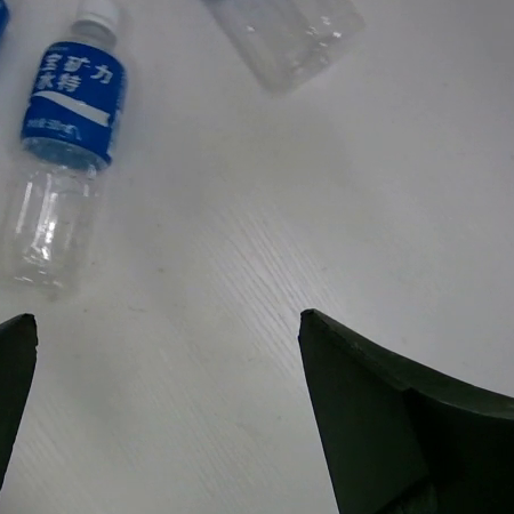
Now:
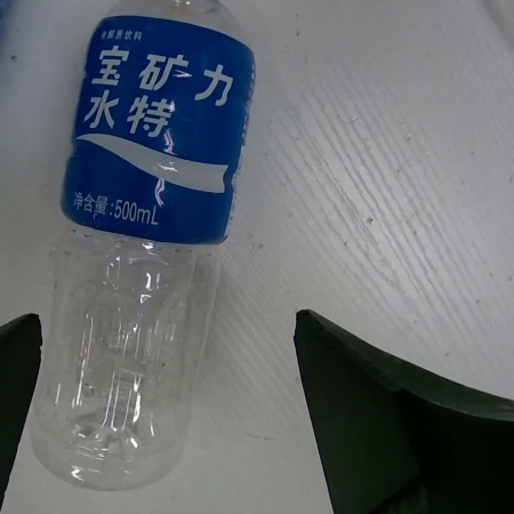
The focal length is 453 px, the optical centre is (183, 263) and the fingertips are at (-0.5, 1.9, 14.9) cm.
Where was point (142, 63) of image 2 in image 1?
[67, 60]
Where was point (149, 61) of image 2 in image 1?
[70, 59]
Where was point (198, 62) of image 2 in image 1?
[94, 62]
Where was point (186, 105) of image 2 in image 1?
[87, 80]
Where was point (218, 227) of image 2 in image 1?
[104, 146]
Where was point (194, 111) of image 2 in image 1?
[91, 83]
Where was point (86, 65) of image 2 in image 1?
[39, 65]
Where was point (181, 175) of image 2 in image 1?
[85, 112]
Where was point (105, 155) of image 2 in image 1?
[46, 101]
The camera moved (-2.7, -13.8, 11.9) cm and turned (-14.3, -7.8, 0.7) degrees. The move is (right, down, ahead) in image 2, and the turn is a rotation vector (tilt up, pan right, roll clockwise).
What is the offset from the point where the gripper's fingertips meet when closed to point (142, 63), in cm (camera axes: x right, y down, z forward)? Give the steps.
Same point in image 1: (67, 60)
Lens distortion: small
With the camera's turn undone = (67, 60) rotated by (14.3, 7.8, -0.7) degrees = (114, -86)
Parallax in y = -86 − 63 = -149 px
Pixels from centre = -86 − 263 = -349 px
Depth = (focal length × move down − pixels from centre × move ahead) ÷ parallax = (453 × (-13.8) − (-349) × 11.9) ÷ (-149) = (-6251.4 − (-4153.1)) ÷ (-149) = -2098.3 ÷ (-149) = 14.1 cm
Right of the camera = (x − centre x) × depth ÷ focal length = (142 − 183) × 14.1 ÷ 453 = -1.3 cm
Down from the camera = (y − centre y) × depth ÷ focal length = (63 − 263) × 14.1 ÷ 453 = -6.2 cm
Offset = (right, down, depth) − fingertips = (-1.3, -6.2, 14.1) − (-0.5, 1.9, 14.9) = (-0.8, -8.1, -0.8) cm
Between the fingers? no
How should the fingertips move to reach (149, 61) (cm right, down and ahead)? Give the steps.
Same point in image 1: (70, 59)
Lens distortion: small
With the camera's turn undone = (70, 59) rotated by (14.3, 7.8, -0.7) degrees = (118, -88)
Parallax in y = -88 − 61 = -149 px
Pixels from centre = -88 − 263 = -351 px
Depth = (focal length × move down − pixels from centre × move ahead) ÷ parallax = (453 × (-13.8) − (-351) × 11.9) ÷ (-149) = (-6251.4 − (-4176.9)) ÷ (-149) = -2074.5 ÷ (-149) = 13.9 cm
Right of the camera = (x − centre x) × depth ÷ focal length = (149 − 183) × 13.9 ÷ 453 = -1.0 cm
Down from the camera = (y − centre y) × depth ÷ focal length = (61 − 263) × 13.9 ÷ 453 = -6.2 cm
Offset = (right, down, depth) − fingertips = (-1.0, -6.2, 13.9) − (-0.5, 1.9, 14.9) = (-0.5, -8.1, -1.0) cm
Between the fingers? no
